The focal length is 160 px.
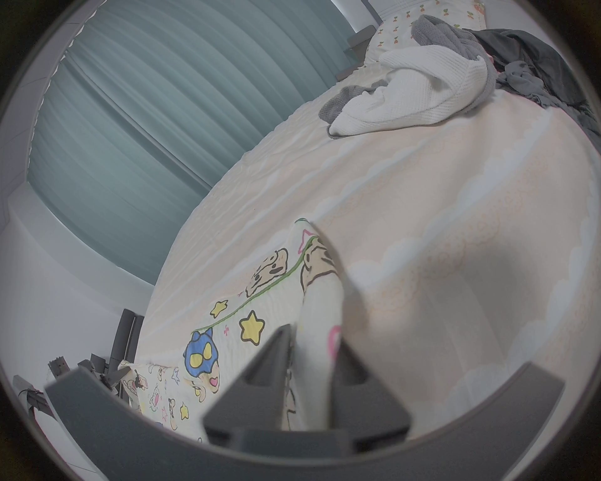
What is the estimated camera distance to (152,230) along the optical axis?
4.165 feet

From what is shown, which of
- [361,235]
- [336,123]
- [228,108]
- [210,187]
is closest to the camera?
[361,235]

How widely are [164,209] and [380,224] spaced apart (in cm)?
170.0

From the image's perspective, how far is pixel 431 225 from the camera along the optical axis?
0.075m

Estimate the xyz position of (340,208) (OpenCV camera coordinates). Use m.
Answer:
(0.033, -0.027, 0.129)

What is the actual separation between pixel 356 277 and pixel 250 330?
3.15 inches

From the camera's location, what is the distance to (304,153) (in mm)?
252

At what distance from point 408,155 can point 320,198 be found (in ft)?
0.291

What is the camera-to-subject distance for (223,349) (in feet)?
0.338

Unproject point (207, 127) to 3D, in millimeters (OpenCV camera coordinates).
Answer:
(-656, -800, 903)

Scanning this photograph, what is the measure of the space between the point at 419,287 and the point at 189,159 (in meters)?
1.449

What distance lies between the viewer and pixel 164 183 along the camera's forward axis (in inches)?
41.40

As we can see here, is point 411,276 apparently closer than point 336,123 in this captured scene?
Yes

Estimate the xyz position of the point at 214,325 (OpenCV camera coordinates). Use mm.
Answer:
(-74, 73, 121)

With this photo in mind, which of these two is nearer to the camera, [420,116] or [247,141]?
[420,116]

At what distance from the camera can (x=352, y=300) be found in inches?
3.24

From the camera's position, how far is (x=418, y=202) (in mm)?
87

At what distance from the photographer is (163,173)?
3.288ft

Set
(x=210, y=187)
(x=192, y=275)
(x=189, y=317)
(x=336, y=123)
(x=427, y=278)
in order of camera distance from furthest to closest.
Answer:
(x=210, y=187), (x=192, y=275), (x=189, y=317), (x=336, y=123), (x=427, y=278)

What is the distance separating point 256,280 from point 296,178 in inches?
5.88

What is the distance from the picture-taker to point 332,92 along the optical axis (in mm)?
532

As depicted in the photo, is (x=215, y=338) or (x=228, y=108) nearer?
(x=215, y=338)

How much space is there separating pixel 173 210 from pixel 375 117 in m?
1.636
